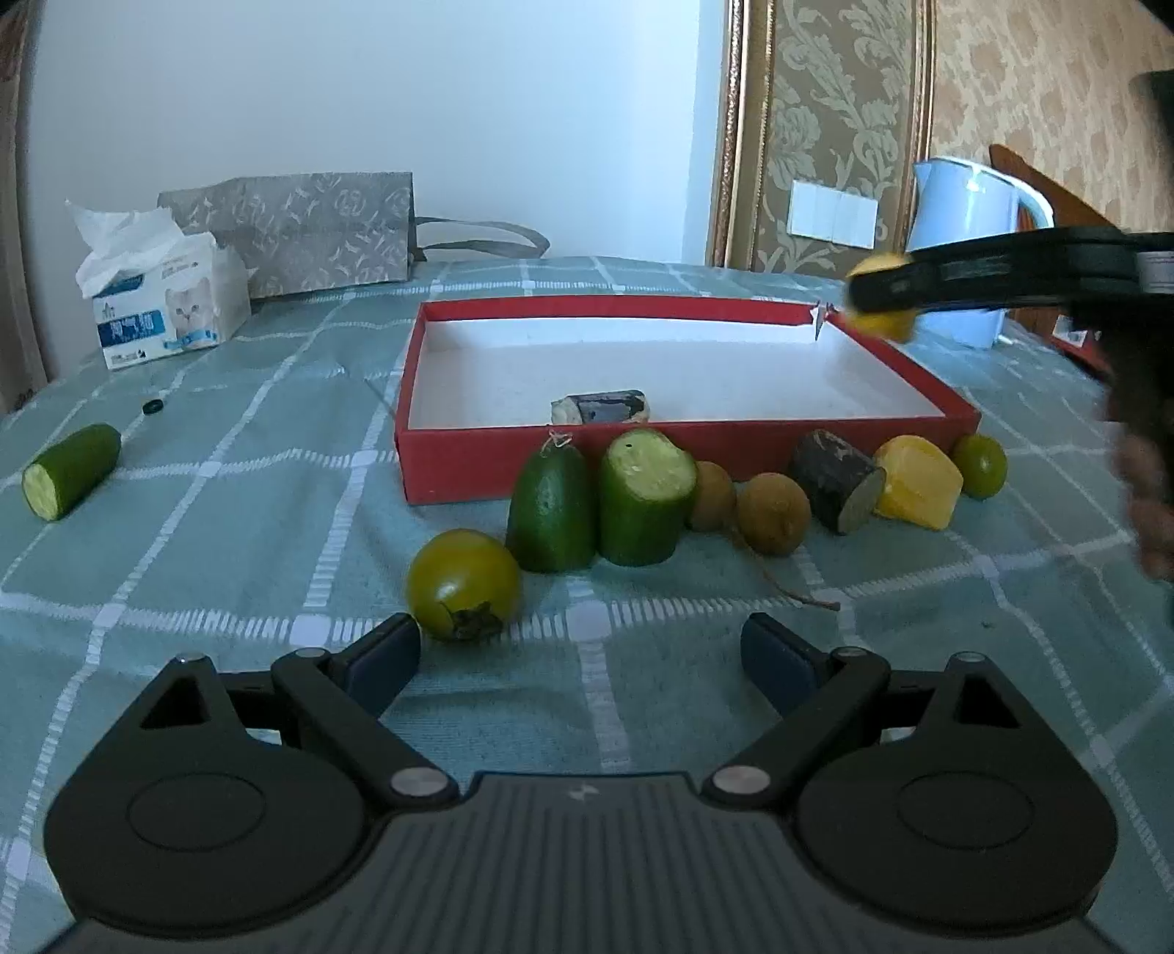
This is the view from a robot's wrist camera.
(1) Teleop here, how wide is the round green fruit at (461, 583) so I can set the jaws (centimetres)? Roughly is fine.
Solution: 3
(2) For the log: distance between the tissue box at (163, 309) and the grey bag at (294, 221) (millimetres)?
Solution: 175
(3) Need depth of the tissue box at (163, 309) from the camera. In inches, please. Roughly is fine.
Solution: 13
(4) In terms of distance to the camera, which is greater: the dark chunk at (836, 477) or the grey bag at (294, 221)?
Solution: grey bag
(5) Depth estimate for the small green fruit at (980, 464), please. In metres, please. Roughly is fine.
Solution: 0.24
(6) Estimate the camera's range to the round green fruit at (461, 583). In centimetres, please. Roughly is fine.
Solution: 15
